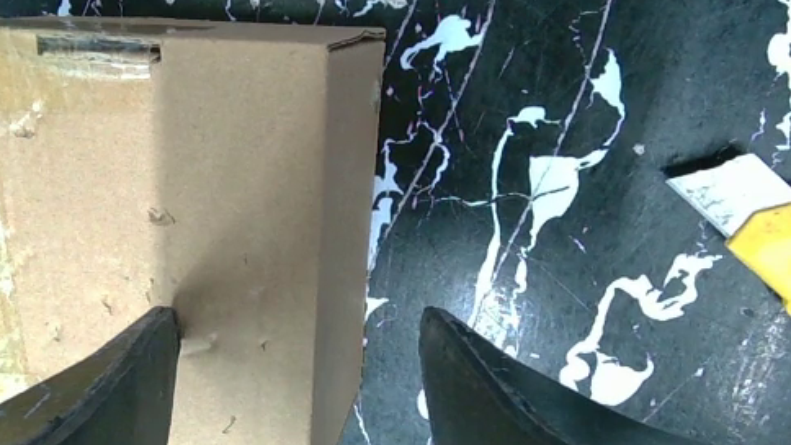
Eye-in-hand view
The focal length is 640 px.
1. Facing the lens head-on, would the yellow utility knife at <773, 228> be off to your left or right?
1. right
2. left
2
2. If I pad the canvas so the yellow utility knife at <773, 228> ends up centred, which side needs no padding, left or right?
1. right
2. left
2
